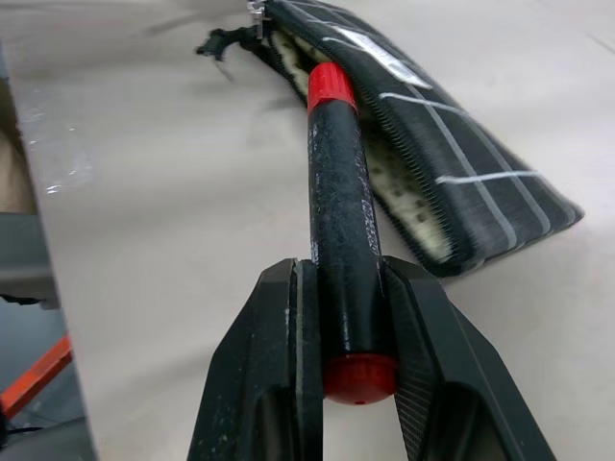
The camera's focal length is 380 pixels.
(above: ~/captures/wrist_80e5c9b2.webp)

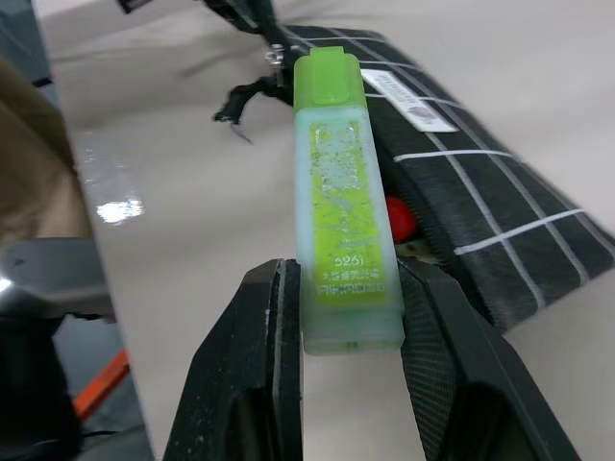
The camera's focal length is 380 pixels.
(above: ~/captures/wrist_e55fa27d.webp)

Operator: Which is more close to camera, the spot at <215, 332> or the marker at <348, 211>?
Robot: Going with the spot at <215, 332>.
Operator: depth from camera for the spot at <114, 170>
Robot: I'd say 0.254 m.
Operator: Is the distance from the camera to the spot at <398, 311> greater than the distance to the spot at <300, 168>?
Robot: Nope
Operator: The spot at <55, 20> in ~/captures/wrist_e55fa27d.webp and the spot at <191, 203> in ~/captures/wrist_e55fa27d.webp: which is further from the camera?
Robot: The more distant is the spot at <55, 20> in ~/captures/wrist_e55fa27d.webp.
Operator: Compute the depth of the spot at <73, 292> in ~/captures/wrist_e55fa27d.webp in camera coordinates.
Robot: Its depth is about 0.355 m.
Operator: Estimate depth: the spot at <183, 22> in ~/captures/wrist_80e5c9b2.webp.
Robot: Estimated at 0.283 m.
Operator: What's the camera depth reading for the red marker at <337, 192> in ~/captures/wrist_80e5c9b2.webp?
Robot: The camera is 0.101 m from the red marker at <337, 192> in ~/captures/wrist_80e5c9b2.webp.
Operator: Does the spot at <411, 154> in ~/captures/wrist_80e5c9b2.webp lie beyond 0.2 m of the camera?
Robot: Nope
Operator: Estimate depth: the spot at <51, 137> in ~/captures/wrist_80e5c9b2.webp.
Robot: Roughly 0.232 m from the viewpoint.
